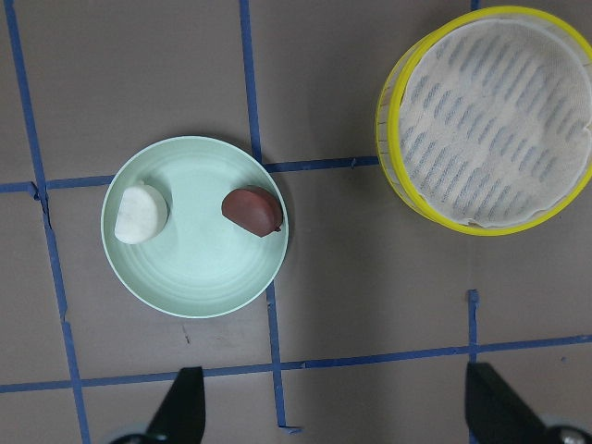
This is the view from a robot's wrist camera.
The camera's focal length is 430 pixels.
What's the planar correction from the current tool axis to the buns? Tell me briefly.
About 2.5 inches to the left and 1.6 inches up.
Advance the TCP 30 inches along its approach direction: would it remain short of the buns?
no
